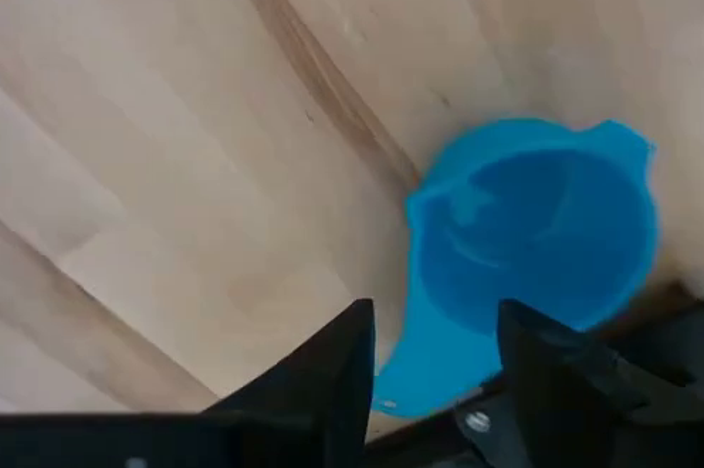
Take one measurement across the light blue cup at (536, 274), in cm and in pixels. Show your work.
Physical size ≈ 7.1 cm
Opposite edges: (407, 251), (636, 292)
Size in pixels = √((636 − 407)² + (292 − 251)²) = 233 px
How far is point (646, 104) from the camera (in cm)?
15.3
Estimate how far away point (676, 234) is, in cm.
17.9
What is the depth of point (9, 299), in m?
0.194
